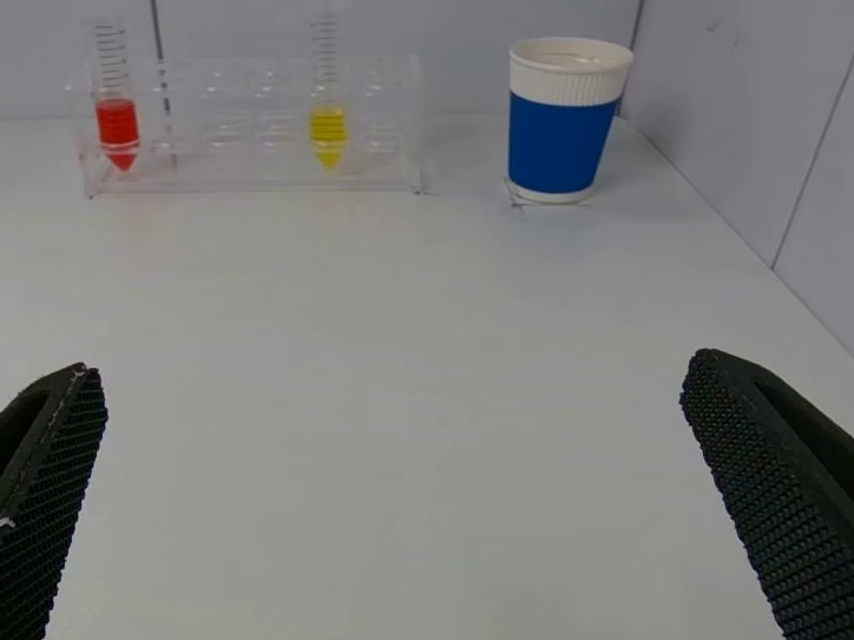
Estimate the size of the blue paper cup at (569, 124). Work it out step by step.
Actual size ≈ 11.1 cm
Edge pixels: (568, 202), (571, 38)
Size in pixels = √((571 − 568)² + (202 − 38)²) = 164 px
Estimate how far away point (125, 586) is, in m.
0.266
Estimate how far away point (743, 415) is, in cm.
10.7
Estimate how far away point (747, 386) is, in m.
0.110
